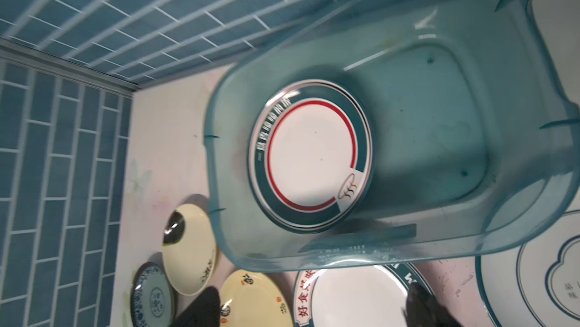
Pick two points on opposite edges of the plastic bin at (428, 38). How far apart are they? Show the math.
True size ≈ 36.6 cm
Edge pixels: (204, 128), (562, 90)
Size in pixels = √((562 − 204)² + (128 − 90)²) = 360 px
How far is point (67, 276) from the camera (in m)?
0.555
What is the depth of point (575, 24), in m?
0.224
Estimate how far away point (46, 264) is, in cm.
52.6
